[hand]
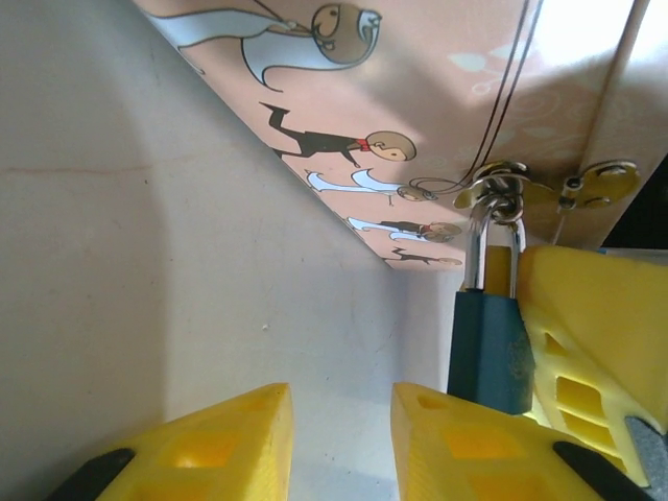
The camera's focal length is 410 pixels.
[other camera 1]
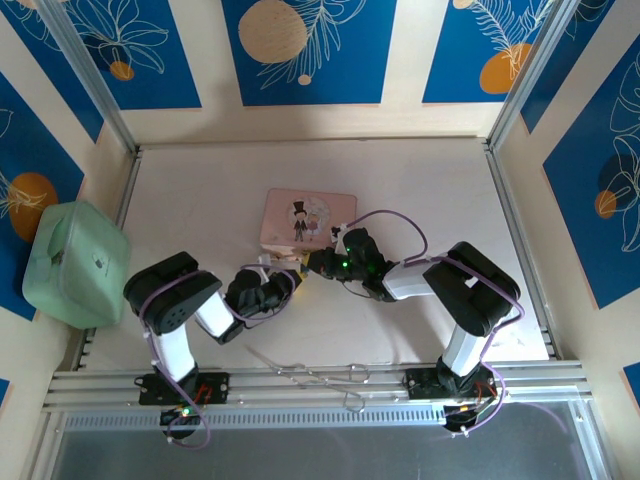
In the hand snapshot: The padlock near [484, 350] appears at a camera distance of 78 millimeters.
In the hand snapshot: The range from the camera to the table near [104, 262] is 66 millimeters.
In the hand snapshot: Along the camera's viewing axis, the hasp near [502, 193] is 90 millimeters out.
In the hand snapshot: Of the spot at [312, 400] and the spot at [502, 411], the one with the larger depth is the spot at [312, 400].
